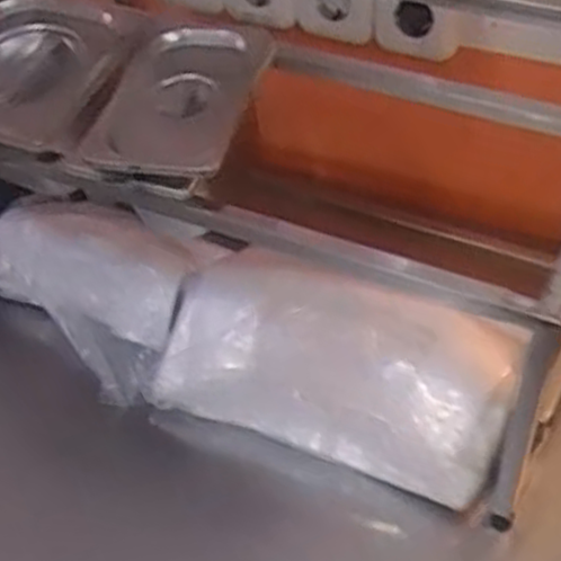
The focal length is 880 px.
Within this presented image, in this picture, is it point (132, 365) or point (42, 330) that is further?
point (42, 330)

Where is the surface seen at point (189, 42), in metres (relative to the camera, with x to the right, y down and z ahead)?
(-0.074, -0.194, 0.741)

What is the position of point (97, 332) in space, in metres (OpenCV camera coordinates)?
(-0.173, 0.050, 0.842)

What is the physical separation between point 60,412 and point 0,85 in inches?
12.68

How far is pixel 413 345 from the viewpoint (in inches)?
28.50

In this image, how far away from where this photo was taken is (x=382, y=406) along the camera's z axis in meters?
0.704

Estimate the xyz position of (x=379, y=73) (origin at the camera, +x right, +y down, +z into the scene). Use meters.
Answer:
(0.077, -0.162, 0.700)

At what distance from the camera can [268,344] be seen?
754 mm

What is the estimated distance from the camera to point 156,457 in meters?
0.866

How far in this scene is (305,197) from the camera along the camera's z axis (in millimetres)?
985

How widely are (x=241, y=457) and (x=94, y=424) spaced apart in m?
0.184

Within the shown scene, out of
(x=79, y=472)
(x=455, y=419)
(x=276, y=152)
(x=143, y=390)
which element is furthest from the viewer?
(x=276, y=152)

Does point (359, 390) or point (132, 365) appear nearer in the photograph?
point (359, 390)

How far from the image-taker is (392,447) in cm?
71.7

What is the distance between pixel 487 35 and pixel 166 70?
0.993 feet

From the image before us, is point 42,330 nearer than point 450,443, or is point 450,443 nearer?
point 450,443

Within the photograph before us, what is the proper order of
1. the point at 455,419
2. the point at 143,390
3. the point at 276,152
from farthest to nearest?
the point at 276,152 → the point at 143,390 → the point at 455,419

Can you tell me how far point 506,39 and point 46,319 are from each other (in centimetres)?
52.4

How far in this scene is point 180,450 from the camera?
85.3cm

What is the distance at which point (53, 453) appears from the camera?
35.29 inches

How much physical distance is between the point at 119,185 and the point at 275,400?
0.726ft

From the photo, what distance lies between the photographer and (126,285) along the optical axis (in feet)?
2.756

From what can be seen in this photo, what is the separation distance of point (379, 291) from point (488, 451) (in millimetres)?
164
